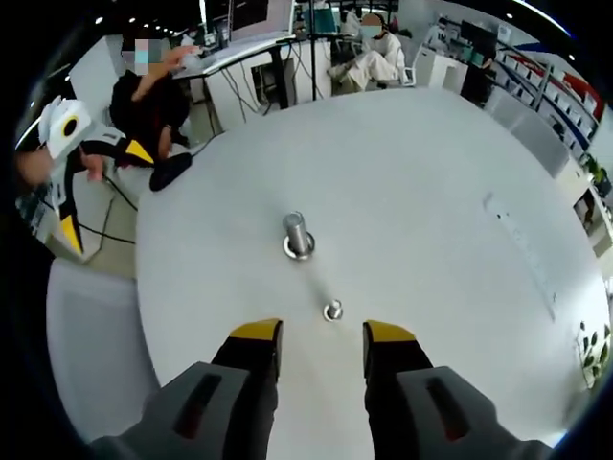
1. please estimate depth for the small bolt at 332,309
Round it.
approx. 20 cm
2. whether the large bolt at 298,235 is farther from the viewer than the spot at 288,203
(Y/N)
N
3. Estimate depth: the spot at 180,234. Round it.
approx. 27 cm
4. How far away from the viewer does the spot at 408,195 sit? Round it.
approx. 28 cm
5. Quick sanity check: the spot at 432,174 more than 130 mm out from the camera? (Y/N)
Y
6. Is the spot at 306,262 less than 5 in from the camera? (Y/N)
N
